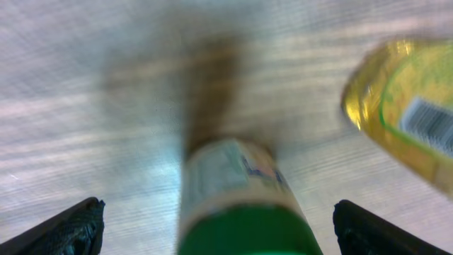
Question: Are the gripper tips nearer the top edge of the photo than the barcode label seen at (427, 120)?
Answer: no

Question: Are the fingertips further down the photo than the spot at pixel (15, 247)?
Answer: no

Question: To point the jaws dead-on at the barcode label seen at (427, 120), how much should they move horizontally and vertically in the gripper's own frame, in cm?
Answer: right 8.9 centimetres, up 3.2 centimetres

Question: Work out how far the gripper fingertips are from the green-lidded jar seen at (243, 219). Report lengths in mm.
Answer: 9 millimetres

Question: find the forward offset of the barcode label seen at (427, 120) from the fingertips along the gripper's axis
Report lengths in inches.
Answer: 0.8 inches

